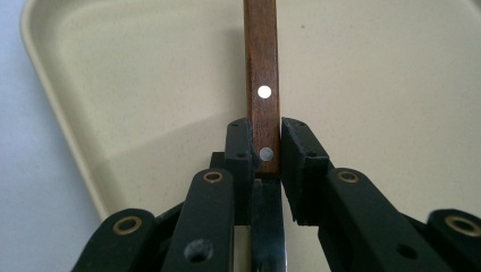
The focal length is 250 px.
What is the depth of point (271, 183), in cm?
9.5
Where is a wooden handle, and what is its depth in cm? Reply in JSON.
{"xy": [259, 32], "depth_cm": 10.0}
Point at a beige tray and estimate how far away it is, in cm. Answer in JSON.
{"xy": [137, 59], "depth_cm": 12.0}
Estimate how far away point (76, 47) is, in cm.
11.3
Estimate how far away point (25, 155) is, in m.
0.094
